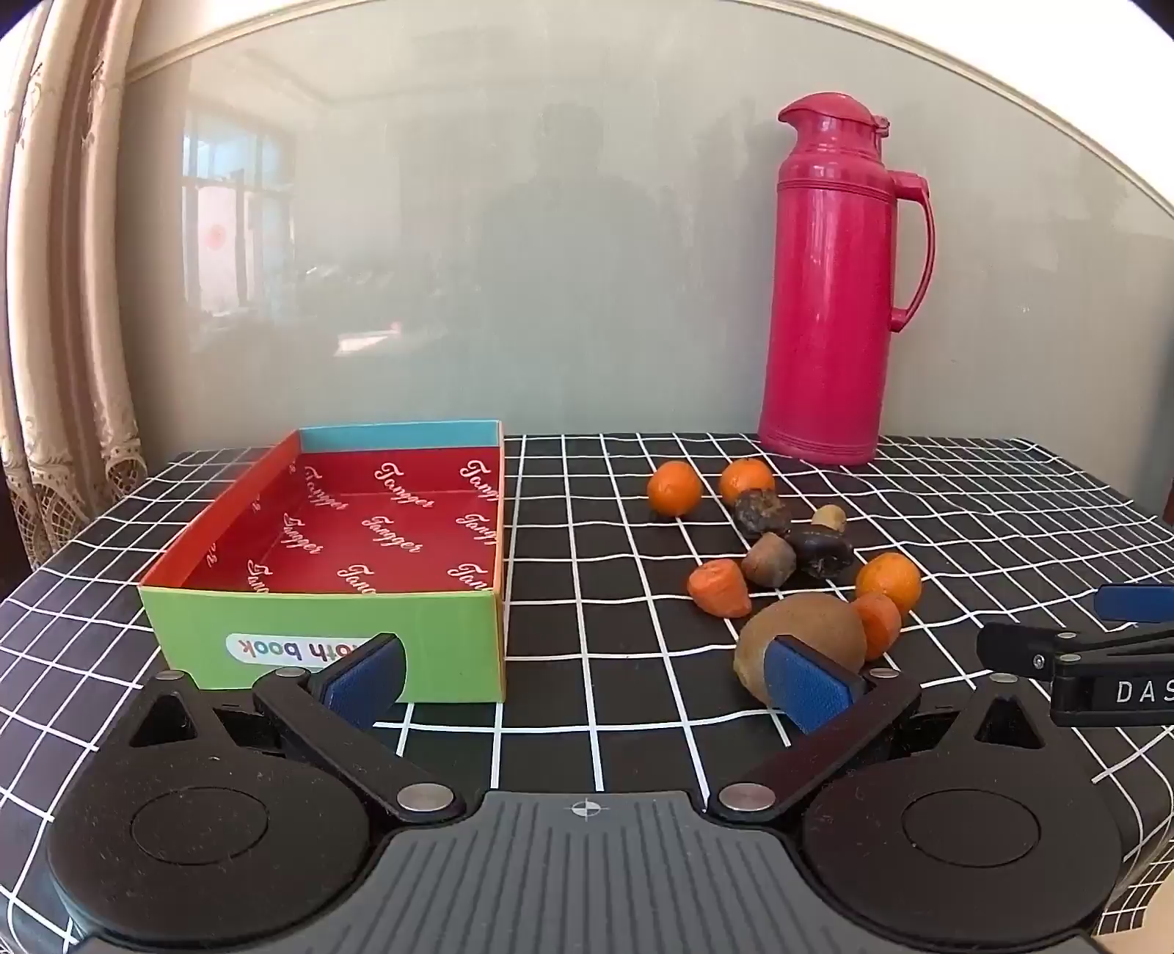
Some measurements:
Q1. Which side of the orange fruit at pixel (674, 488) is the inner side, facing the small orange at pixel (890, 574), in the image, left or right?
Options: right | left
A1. right

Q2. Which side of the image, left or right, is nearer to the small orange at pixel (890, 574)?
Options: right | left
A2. right

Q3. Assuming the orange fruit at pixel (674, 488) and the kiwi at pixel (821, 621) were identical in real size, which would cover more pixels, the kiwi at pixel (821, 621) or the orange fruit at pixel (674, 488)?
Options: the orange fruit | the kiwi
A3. the kiwi

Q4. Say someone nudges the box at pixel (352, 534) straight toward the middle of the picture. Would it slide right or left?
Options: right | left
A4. right

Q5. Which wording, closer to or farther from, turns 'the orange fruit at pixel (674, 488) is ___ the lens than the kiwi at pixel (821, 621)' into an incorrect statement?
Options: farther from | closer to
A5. closer to

